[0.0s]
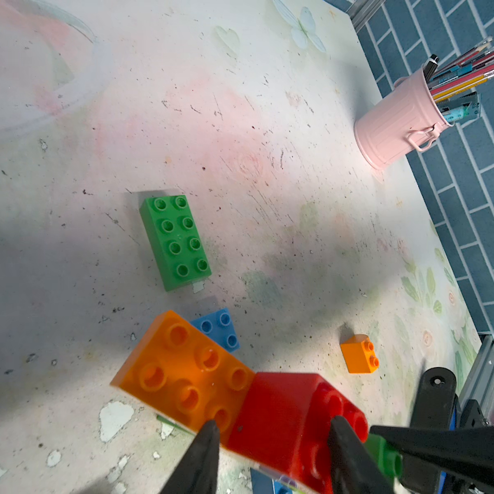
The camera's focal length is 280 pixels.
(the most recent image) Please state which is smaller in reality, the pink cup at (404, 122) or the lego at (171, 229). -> The lego
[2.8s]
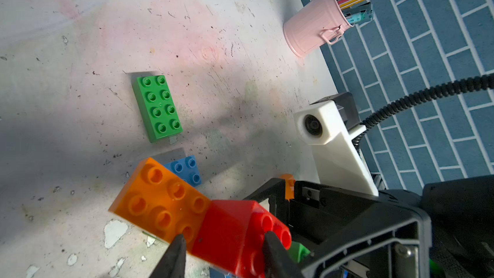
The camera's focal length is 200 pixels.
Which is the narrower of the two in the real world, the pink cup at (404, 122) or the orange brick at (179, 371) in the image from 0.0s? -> The orange brick
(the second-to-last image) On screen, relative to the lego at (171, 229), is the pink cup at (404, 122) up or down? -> Up
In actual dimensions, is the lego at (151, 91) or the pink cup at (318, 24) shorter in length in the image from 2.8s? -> The lego
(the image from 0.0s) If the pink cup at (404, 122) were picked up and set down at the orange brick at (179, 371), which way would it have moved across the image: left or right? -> Left
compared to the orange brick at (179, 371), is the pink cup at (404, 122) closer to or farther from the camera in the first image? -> Farther
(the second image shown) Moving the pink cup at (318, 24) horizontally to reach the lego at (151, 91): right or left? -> Left
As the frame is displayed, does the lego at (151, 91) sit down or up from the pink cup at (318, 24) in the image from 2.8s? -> Down
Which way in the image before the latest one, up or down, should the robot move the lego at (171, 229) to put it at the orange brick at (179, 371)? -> Down
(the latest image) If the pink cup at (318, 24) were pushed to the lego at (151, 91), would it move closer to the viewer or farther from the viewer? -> Closer
